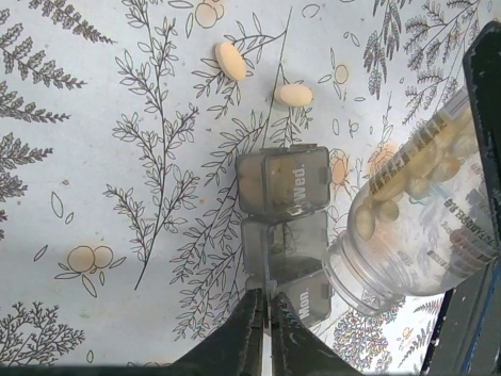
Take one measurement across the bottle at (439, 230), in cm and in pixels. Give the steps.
Real span: about 4.7 cm
Edges: (379, 169), (477, 269)
Span in pixels = sqrt((477 - 379)^2 + (269 - 169)^2) = 140 px
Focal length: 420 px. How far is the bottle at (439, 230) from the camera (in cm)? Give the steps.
Distance = focal length * real span / span in pixels = 420 * 4.7 / 140 = 14.1 cm
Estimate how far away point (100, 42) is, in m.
0.142
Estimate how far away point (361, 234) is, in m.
0.153
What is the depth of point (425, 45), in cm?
24.2
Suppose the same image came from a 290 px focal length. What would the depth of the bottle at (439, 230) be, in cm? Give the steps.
Distance = focal length * real span / span in pixels = 290 * 4.7 / 140 = 9.7 cm
